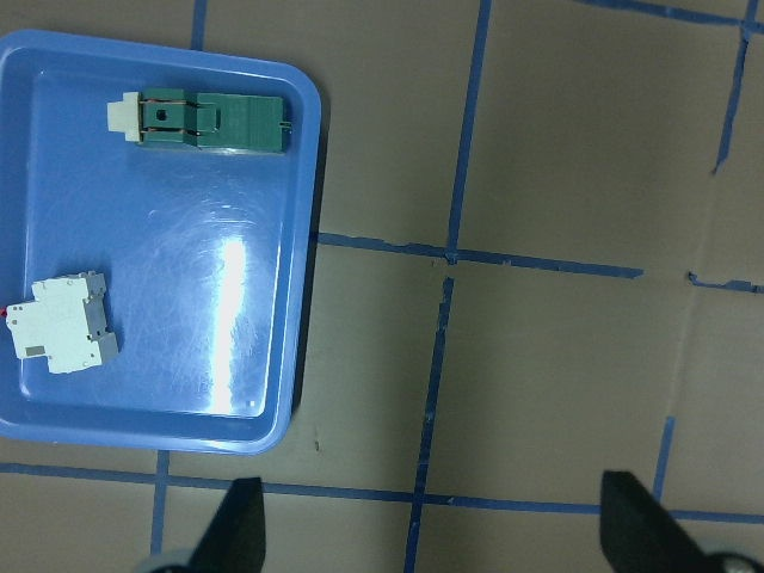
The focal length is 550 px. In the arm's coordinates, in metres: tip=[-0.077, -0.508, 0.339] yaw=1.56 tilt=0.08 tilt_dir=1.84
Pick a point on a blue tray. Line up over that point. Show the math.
Blue tray: pixel (195, 233)
Where the gripper would land: (371, 317)
Gap right in the image ≈ -0.153 m
Gap up in the image ≈ 0.080 m
Image right, in the arm's axes = (cos(yaw), sin(yaw)) = (cos(1.56), sin(1.56)) = (0.011, 1.000)
Image up, in the arm's axes = (-sin(yaw), cos(yaw)) = (-1.000, 0.011)
Move = gap right * image right + gap up * image up = -0.153 * (0.011, 1.000) + 0.080 * (-1.000, 0.011) = (-0.082, -0.152) m
Goal = tip + move = (-0.077, -0.508) + (-0.082, -0.152) = (-0.159, -0.660) m
Length of the move = sqrt((-0.082)^2 + (-0.152)^2) = 0.173 m
Lined up before moving (within 0.02 m)? 0.173 >= 0.02, so no
